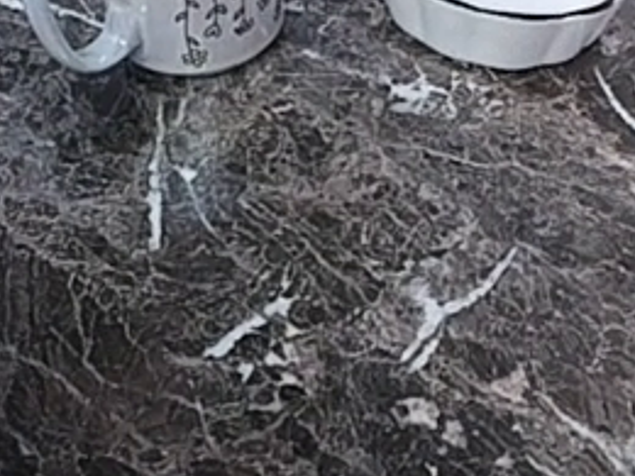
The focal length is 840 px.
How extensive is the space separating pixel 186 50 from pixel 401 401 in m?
0.19

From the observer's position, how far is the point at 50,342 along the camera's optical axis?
30.6 centimetres

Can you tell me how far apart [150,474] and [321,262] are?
106 millimetres

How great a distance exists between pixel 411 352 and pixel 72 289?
0.440 ft

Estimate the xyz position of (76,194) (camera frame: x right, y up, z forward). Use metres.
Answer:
(-0.103, 0.019, 0.350)

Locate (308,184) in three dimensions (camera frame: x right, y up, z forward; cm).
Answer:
(-0.4, 2.3, 35.2)

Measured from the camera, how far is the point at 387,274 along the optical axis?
12.74 inches

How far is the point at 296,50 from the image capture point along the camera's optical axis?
0.41 metres

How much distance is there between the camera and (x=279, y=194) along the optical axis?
0.35m

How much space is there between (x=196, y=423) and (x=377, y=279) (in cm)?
8.9

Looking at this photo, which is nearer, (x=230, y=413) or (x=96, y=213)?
(x=230, y=413)

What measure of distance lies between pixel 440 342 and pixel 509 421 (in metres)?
0.04

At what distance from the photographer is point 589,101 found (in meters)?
0.38

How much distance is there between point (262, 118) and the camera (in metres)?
0.38

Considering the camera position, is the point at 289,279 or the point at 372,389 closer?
the point at 372,389

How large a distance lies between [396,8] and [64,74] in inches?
6.56

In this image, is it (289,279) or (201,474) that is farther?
(289,279)

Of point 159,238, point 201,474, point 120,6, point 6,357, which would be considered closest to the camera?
point 201,474

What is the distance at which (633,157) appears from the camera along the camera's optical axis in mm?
361

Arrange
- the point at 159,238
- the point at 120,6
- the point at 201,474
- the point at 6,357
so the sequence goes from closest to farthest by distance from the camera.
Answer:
the point at 201,474, the point at 6,357, the point at 159,238, the point at 120,6

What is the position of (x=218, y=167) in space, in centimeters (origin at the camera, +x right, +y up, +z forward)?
(-4.3, 3.1, 35.9)

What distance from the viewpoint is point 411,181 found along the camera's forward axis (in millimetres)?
353

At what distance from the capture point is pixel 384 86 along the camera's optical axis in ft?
1.27
